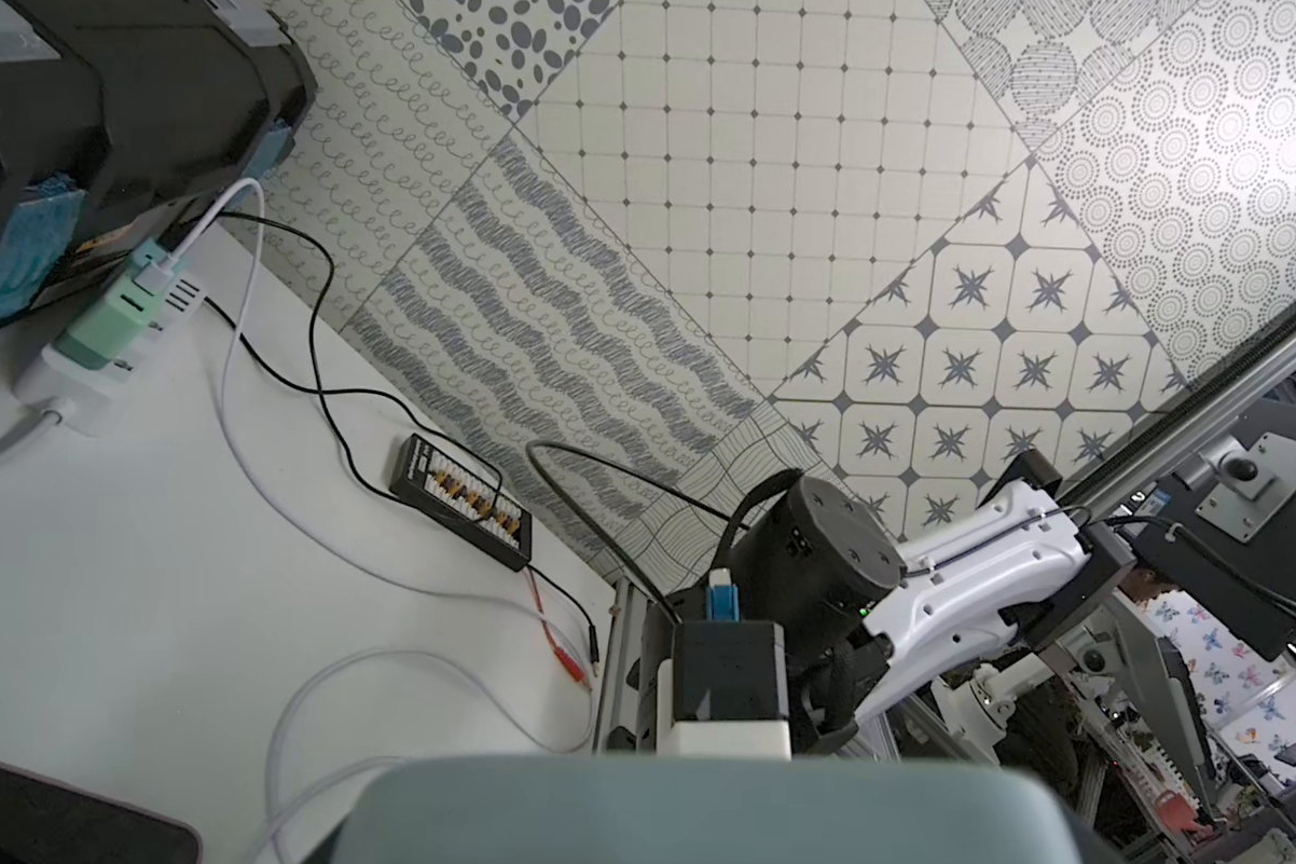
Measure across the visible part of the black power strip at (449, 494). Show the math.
True size ≈ 14.5 cm
Opposite edges: (398, 458), (531, 551)
Apparent size = √((531 - 398)² + (551 - 458)²) = 162 px
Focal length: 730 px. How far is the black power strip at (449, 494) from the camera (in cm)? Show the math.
Distance from the camera = focal length × true size / apparent size = 730 × 14.5 / 162 = 65.3 cm
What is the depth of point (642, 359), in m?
0.763
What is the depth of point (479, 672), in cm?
55.9
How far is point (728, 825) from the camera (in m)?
0.067
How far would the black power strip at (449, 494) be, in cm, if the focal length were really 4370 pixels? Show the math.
Distance from the camera = focal length × true size / apparent size = 4370 × 14.5 / 162 = 391.1 cm
